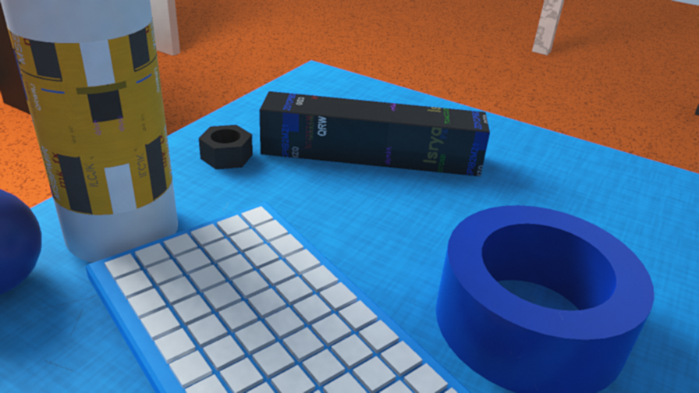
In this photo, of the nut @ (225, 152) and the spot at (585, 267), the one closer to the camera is the spot at (585, 267).
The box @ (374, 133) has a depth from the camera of 497 millimetres.
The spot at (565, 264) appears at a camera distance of 383 millimetres.
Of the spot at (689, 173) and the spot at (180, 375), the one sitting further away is the spot at (689, 173).
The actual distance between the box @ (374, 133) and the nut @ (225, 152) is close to 123 millimetres.
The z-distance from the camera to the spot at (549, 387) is 319 millimetres.
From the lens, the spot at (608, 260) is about 351 millimetres away.
